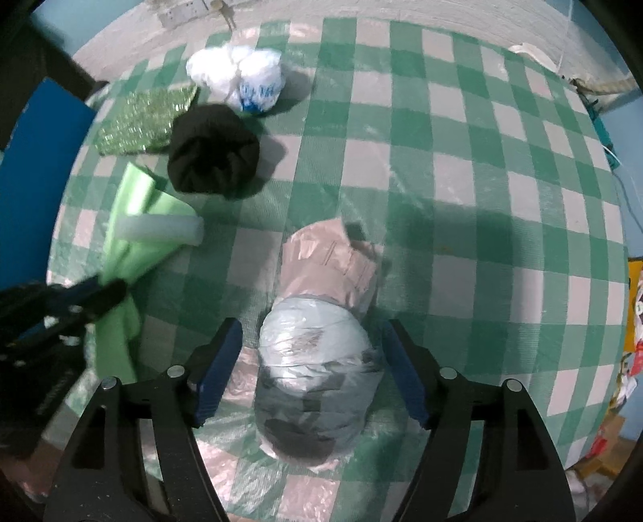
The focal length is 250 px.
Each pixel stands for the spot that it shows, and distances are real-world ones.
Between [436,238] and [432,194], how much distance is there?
0.092ft

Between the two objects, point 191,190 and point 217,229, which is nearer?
point 191,190

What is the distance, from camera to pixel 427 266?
12.9cm

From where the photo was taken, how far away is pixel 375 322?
0.13 m

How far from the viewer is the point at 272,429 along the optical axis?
89 mm

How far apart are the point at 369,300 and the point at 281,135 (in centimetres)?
12.1

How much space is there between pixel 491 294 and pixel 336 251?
0.10 meters

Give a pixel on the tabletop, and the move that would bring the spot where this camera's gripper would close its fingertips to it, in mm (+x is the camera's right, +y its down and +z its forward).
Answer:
(442, 169), offset (83, -95, 6)

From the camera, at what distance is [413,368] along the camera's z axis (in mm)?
77

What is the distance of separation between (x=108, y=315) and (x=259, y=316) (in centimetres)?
11.6

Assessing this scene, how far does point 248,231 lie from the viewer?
146 mm

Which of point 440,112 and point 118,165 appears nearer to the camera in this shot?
point 440,112

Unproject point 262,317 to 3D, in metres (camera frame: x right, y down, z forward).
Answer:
(-0.027, 0.033, 0.135)

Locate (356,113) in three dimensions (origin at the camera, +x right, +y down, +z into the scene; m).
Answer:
(0.031, -0.101, 0.148)

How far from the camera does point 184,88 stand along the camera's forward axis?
6.55 inches

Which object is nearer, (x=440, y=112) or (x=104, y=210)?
(x=440, y=112)

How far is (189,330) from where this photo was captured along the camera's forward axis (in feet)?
0.45

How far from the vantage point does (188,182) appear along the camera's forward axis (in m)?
0.12
